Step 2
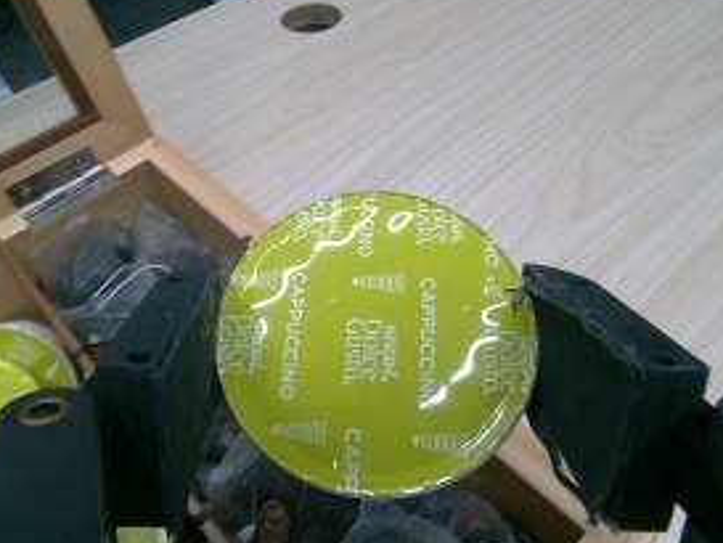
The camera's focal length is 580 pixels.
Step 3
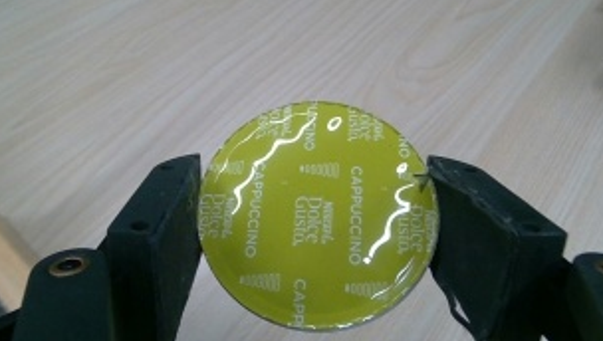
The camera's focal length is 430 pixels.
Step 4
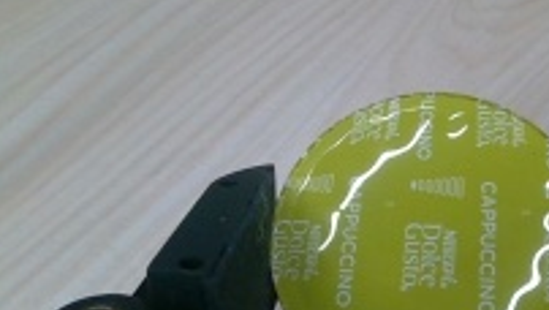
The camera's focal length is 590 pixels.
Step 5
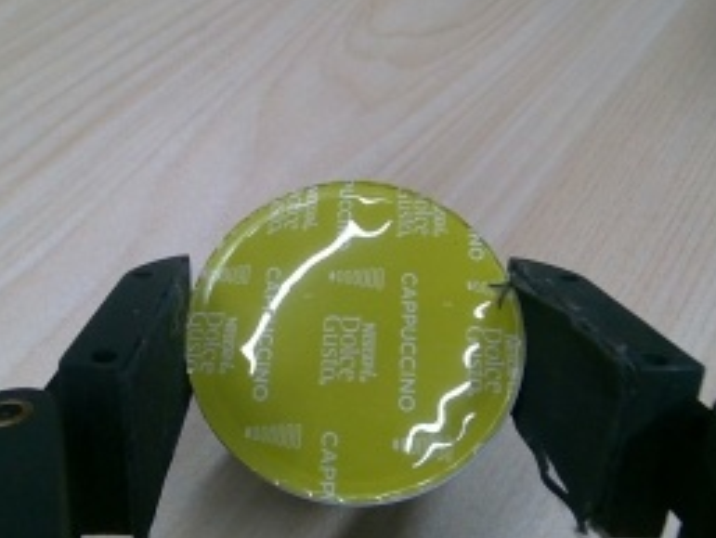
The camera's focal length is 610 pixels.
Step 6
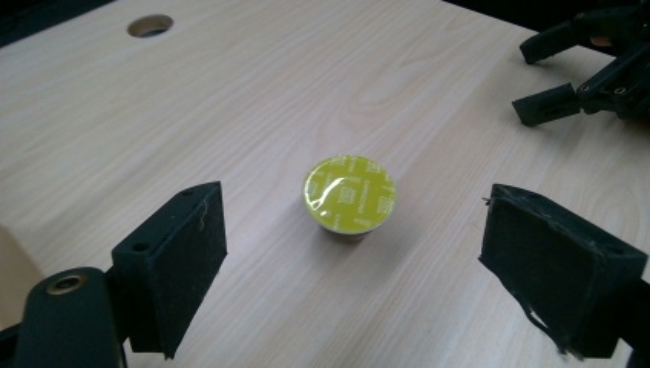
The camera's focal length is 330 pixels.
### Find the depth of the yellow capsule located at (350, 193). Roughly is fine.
Depth: 19 centimeters.

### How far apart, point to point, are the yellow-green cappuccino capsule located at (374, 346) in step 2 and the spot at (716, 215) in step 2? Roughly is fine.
They're about 30 centimeters apart.

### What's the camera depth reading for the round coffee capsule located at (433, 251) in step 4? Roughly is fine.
I'd say 8 centimeters.

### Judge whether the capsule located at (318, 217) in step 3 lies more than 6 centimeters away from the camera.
yes

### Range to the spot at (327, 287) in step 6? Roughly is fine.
Estimated at 19 centimeters.

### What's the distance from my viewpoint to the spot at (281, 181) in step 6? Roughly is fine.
Looks like 24 centimeters.

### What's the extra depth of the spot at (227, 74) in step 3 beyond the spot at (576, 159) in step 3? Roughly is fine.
Looks like 5 centimeters.

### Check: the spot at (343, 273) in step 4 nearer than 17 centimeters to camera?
yes

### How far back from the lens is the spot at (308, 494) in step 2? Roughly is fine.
Around 17 centimeters.

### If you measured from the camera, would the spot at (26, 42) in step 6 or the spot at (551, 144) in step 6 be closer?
Pretty sure it's the spot at (551, 144) in step 6.

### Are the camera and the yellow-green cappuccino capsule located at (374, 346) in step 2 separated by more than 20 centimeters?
no

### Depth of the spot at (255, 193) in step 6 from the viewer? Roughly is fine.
23 centimeters, roughly.

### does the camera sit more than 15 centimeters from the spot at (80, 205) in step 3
yes

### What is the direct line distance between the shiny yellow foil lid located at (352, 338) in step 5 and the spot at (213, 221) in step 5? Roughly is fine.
~8 centimeters

